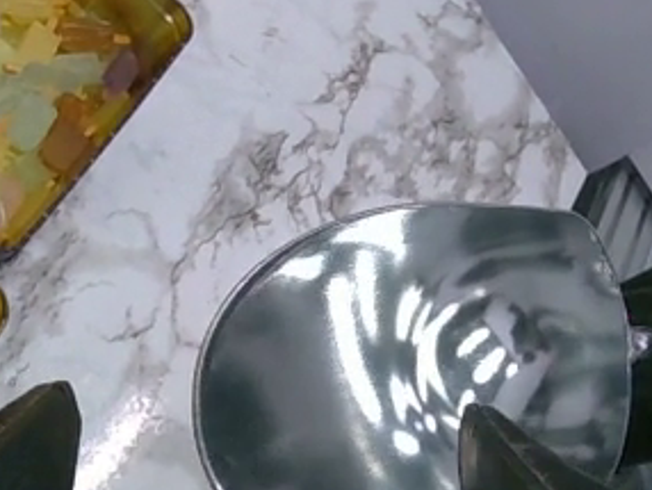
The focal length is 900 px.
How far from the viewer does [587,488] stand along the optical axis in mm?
101

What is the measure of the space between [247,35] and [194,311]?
0.604 feet

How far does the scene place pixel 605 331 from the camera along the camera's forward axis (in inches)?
7.22

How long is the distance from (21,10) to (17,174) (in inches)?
3.36

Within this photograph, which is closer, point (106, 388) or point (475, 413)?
point (475, 413)

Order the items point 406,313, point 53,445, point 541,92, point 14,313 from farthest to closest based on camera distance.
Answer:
point 541,92 > point 14,313 > point 406,313 > point 53,445

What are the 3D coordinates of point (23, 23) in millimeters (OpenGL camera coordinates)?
(-137, 99, -406)

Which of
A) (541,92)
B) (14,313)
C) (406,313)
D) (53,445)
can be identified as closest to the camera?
(53,445)

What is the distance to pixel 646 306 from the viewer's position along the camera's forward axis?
20.3 centimetres

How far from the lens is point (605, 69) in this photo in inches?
30.93

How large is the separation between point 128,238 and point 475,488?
313 millimetres

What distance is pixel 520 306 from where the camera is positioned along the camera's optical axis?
0.554ft

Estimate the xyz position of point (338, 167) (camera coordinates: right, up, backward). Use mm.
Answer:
(7, 46, -546)

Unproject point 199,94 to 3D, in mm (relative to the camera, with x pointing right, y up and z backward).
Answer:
(-68, 80, -485)

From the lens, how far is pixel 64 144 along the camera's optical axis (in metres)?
0.39

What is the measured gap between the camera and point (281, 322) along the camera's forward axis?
154mm

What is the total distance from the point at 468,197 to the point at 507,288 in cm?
47.4

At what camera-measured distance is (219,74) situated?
0.50m

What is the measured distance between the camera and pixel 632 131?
0.81 m

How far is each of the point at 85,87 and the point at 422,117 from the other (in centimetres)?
28.4

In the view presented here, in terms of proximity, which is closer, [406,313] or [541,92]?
[406,313]

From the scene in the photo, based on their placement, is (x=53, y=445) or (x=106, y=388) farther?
(x=106, y=388)

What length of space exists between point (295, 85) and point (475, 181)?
0.17 meters
